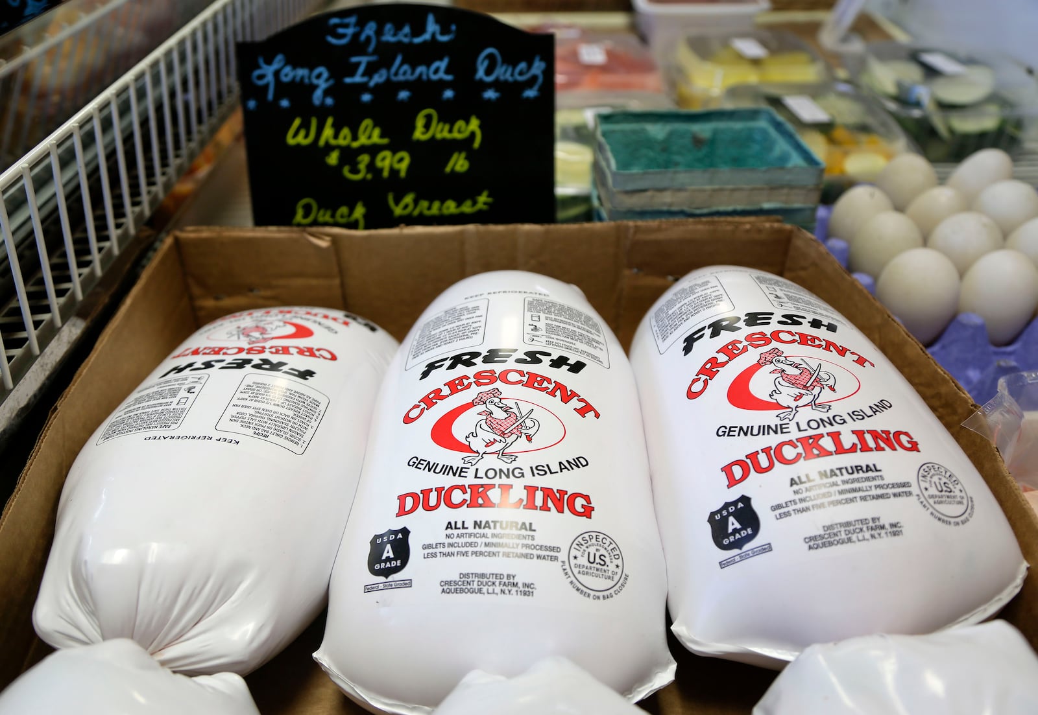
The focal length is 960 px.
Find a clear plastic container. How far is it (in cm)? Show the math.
Pixel: (832, 128)
Endpoints: (736, 86), (892, 157)
Size in pixels = sqrt((892 - 736)^2 + (157 - 86)^2) = 171 px
Actual size: about 16.7 cm
Depth = focal length * actual size / size in pixels = 960 * 16.7 / 171 = 93.8 cm
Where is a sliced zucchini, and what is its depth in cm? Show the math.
Pixel: (890, 75)
Endpoints: (861, 76), (923, 74)
Size in pixels = sqrt((923 - 861)^2 + (76 - 74)^2) = 62 px
Actual size: about 6.6 cm
Depth = focal length * actual size / size in pixels = 960 * 6.6 / 62 = 102.2 cm
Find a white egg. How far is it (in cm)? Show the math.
Pixel: (921, 293)
Endpoints: (907, 250), (935, 338)
Size in pixels = sqrt((935 - 907)^2 + (338 - 250)^2) = 92 px
Actual size: about 6.6 cm
Depth = focal length * actual size / size in pixels = 960 * 6.6 / 92 = 68.9 cm
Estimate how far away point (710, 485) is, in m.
0.504
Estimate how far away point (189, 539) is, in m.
0.476
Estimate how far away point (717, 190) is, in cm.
70.5
